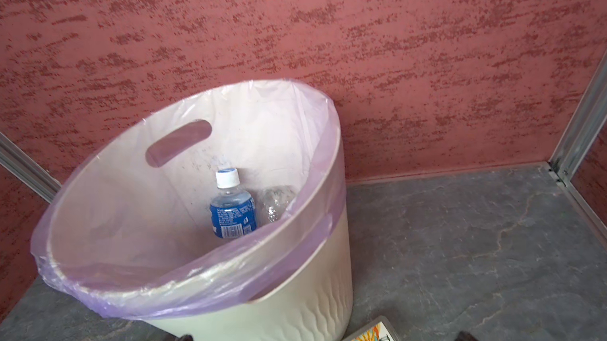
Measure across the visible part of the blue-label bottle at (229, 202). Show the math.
Real size ≈ 6.1 cm
Opposite edges: (209, 206), (253, 199)
Apparent size = √((253 - 209)² + (206 - 199)²) = 45 px
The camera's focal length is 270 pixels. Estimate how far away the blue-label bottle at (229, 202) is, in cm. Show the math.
Distance = focal length · real size / apparent size = 270 · 6.1 / 45 = 36.6 cm
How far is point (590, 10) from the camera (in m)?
0.39
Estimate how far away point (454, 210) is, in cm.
51.0
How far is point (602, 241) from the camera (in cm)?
42.7
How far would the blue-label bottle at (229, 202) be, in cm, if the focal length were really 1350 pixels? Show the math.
Distance = focal length · real size / apparent size = 1350 · 6.1 / 45 = 183.0 cm
